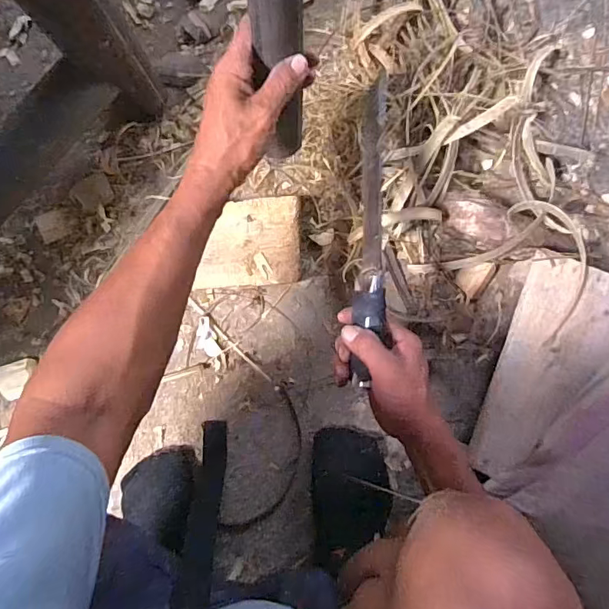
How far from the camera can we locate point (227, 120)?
1.307 ft

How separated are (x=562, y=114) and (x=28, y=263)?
30.15 inches

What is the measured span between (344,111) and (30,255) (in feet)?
1.532

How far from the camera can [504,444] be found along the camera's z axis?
556mm

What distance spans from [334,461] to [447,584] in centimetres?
41.1

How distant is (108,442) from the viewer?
34.5 cm

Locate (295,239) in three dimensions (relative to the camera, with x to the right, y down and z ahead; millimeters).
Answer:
(-12, -85, 630)

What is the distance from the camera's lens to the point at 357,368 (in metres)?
0.482

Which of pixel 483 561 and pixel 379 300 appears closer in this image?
pixel 483 561

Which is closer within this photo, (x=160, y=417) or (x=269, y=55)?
(x=269, y=55)

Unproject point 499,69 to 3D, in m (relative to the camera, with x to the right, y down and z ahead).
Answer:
(0.262, -0.315, 0.649)

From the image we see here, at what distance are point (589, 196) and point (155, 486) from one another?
2.302 feet

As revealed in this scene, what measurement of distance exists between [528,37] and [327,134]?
31.6cm

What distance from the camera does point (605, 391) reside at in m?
0.531

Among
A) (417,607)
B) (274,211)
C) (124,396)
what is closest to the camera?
(417,607)

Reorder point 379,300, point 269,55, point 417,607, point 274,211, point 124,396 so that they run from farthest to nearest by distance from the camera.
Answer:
point 274,211, point 379,300, point 269,55, point 124,396, point 417,607

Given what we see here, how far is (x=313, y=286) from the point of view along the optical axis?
66.5 centimetres

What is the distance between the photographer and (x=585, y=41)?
2.196 ft

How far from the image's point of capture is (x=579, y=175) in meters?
0.669

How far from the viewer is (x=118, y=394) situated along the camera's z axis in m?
0.355

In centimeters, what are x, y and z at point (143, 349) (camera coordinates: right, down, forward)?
(-12.5, 3.5, 37.5)

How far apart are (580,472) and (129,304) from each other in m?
0.459
